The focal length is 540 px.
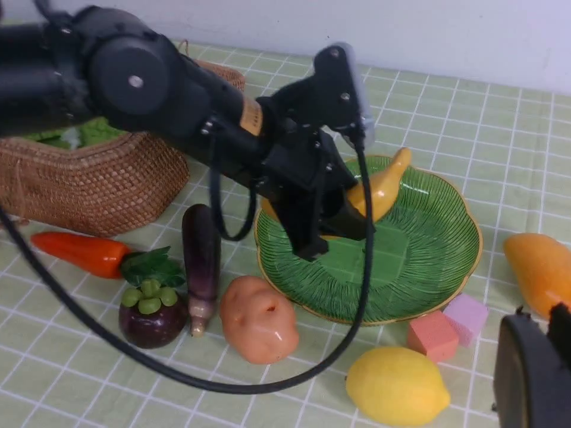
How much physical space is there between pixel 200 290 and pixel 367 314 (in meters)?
0.18

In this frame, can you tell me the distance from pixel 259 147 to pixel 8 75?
0.491 feet

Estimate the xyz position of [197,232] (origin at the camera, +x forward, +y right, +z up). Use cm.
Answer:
(61.4, -9.8, -2.1)

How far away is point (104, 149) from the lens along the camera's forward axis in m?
0.59

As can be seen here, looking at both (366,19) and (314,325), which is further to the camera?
(366,19)

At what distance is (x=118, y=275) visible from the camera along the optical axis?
61.8cm

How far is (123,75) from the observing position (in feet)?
1.03

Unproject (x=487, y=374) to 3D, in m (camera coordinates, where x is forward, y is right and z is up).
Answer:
(0.499, 0.192, -0.153)

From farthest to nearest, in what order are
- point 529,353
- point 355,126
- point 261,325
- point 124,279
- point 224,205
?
point 224,205
point 124,279
point 261,325
point 355,126
point 529,353

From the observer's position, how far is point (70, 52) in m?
0.31

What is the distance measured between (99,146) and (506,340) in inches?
22.05

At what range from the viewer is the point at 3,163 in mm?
630

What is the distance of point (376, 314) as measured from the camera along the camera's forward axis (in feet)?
1.80

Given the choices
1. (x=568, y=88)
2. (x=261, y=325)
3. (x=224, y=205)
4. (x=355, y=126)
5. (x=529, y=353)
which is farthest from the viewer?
(x=568, y=88)

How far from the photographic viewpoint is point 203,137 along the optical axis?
0.35 metres

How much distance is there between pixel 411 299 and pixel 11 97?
0.41 meters

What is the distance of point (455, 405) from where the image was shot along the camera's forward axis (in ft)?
1.58

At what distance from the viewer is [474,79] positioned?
0.84m

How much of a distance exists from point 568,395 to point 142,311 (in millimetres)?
486

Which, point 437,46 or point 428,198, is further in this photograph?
point 437,46

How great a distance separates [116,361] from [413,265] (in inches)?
12.89

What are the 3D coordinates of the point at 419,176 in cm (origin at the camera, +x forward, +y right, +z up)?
(64.2, 16.2, 4.5)
